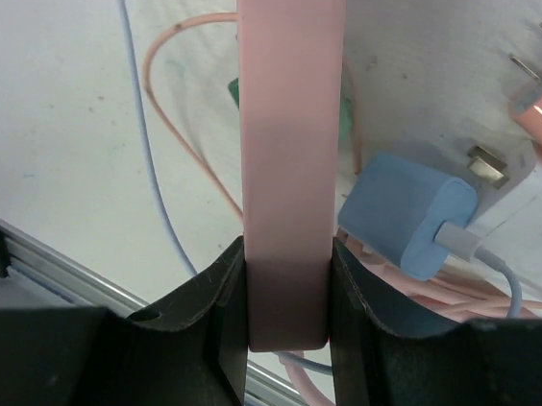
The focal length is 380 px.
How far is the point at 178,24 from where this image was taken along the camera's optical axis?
0.193 meters

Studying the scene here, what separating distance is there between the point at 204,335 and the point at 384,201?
10.8cm

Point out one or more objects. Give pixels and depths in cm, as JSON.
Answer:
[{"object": "light-blue charger", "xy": [410, 218], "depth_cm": 14.4}, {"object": "pink power strip", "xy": [290, 136], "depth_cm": 9.9}]

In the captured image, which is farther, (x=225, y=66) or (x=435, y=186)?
(x=225, y=66)

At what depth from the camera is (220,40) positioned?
0.617ft

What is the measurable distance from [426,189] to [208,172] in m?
0.135

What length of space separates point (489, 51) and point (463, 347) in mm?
143

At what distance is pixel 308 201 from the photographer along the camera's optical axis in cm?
10.5

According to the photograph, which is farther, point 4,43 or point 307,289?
point 4,43

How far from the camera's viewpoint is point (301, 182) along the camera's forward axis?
4.08 inches

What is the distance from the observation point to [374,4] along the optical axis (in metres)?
0.150

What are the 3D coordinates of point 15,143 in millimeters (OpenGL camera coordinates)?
(-201, 47, -307)

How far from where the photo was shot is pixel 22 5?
0.755ft

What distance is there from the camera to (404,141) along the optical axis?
0.174m

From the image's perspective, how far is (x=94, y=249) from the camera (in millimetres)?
341

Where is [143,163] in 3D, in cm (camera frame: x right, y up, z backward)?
(-8.5, 2.6, -25.7)

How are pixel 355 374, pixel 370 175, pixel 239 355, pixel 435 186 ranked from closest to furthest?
pixel 355 374 → pixel 239 355 → pixel 435 186 → pixel 370 175

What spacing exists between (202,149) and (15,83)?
0.151 meters
